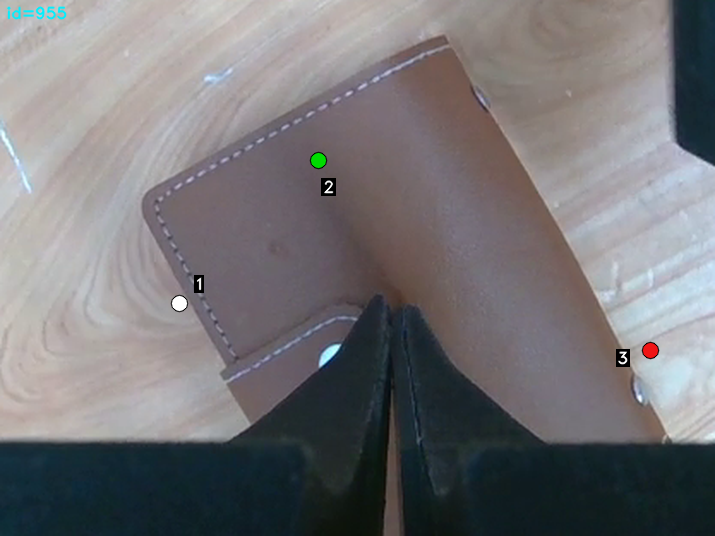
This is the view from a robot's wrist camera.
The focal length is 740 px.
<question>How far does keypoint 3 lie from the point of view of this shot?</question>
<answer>Depth: 17.1 cm.</answer>
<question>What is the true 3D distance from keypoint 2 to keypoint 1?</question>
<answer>Roughly 5.6 cm in a straight line.</answer>
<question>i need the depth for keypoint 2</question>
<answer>Keypoint 2 sits about 15.4 cm away.</answer>
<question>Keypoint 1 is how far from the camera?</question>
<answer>Close to 18.5 cm.</answer>
